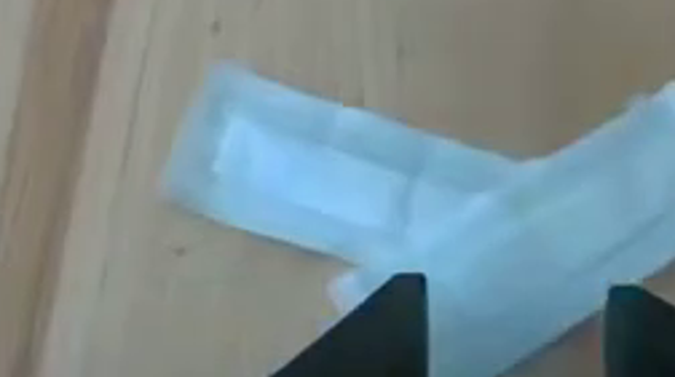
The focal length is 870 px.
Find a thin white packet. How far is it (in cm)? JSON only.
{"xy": [593, 217], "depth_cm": 12.3}
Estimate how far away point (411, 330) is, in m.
0.094
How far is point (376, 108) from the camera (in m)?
0.128
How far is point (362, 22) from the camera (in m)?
0.133
